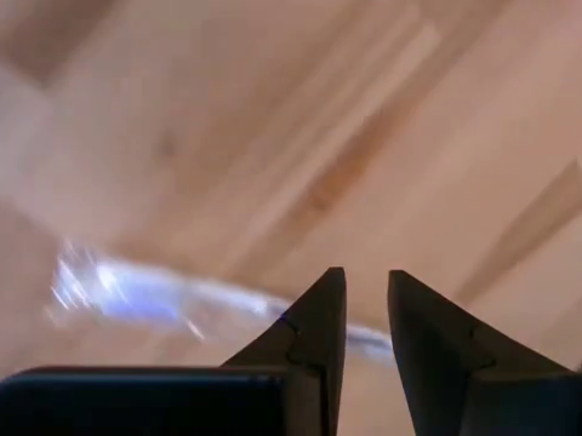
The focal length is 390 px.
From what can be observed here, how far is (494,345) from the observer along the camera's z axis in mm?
61

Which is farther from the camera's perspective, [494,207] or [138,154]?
[494,207]

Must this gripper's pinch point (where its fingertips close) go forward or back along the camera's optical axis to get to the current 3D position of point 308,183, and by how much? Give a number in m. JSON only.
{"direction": "forward", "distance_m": 0.059}

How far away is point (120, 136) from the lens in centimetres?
14.6

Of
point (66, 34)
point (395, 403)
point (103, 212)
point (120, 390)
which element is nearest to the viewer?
point (120, 390)

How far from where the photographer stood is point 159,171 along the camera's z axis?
0.501 ft

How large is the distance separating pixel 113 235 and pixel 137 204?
0.02 metres

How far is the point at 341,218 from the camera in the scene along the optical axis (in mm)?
176

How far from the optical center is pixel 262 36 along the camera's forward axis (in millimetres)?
143

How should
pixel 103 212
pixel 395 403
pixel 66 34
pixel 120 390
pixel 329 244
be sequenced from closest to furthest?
pixel 120 390
pixel 66 34
pixel 103 212
pixel 329 244
pixel 395 403

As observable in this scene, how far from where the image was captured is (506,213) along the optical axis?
0.20m

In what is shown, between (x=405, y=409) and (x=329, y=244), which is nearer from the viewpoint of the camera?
(x=329, y=244)

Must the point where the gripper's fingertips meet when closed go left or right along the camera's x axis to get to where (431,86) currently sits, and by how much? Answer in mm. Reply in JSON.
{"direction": "right", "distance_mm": 39}

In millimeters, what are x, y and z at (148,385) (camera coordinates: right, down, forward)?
(-13, 15, 36)

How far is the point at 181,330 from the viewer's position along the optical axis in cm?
17.9

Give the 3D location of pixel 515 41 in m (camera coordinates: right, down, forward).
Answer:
(0.098, -0.077, 0.163)

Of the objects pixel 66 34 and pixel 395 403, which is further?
pixel 395 403

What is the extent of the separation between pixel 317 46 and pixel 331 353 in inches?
4.75

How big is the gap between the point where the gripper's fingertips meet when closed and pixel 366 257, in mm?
80

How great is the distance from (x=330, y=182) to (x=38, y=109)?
10.7 centimetres

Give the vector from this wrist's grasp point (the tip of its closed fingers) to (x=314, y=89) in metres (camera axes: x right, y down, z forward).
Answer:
(-0.011, -0.070, 0.045)

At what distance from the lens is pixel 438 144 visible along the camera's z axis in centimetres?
17.3

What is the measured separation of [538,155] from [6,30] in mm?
221

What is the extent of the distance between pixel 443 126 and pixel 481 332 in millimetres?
126

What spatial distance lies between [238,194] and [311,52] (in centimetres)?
6.2

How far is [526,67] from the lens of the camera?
0.17m

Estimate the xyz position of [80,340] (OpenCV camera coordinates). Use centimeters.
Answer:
(-8.7, 5.1, 17.1)
